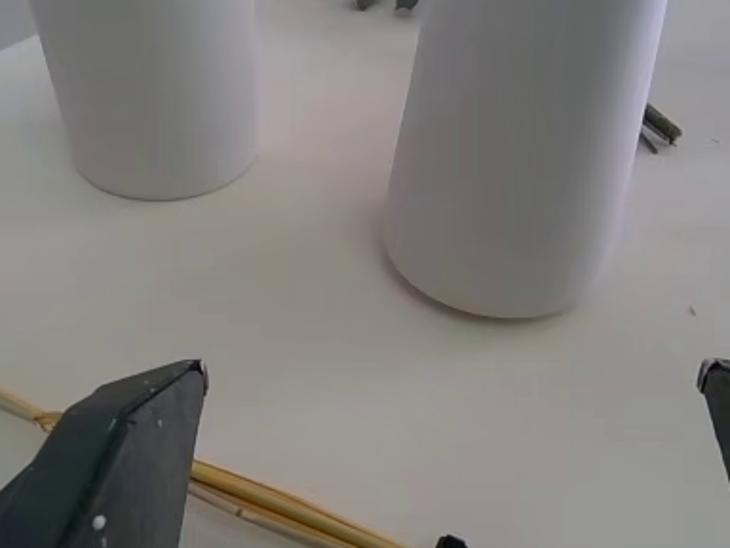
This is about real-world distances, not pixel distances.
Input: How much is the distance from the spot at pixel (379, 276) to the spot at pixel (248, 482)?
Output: Approx. 9.8 centimetres.
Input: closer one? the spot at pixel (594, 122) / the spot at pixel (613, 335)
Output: The spot at pixel (594, 122).
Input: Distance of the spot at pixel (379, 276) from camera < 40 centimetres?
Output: Yep.
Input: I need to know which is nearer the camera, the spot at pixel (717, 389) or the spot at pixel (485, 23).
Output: The spot at pixel (717, 389).
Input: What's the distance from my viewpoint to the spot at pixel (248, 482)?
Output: Approx. 18.9 centimetres.
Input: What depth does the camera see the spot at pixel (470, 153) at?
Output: Approx. 21.5 centimetres.
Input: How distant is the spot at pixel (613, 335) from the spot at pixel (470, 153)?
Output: Approx. 8.3 centimetres.
